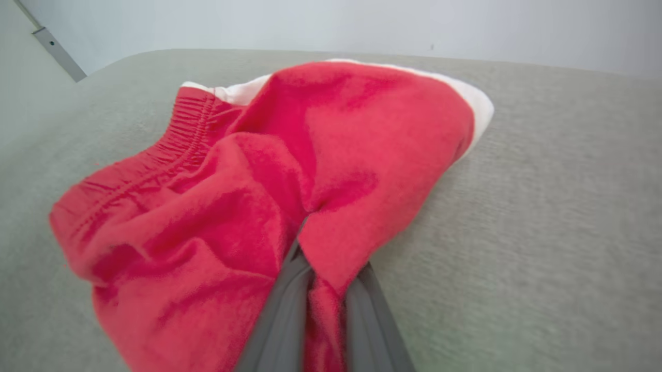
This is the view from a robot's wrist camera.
How much distance separates the camera from the surface at 551,50 (cm)? Answer: 39.9
Tell me the distance between the surface at 54,333 and the surface at 532,78. (Unit: cm) Answer: 36.0
Tell me the distance between the camera and the surface at 399,15. (Unit: cm) Answer: 45.3
If I'm looking through this camera, how far away is the surface at 532,78 (cm)? Answer: 20.5
distance camera the surface at 499,263
(Unit: cm) Answer: 10.7
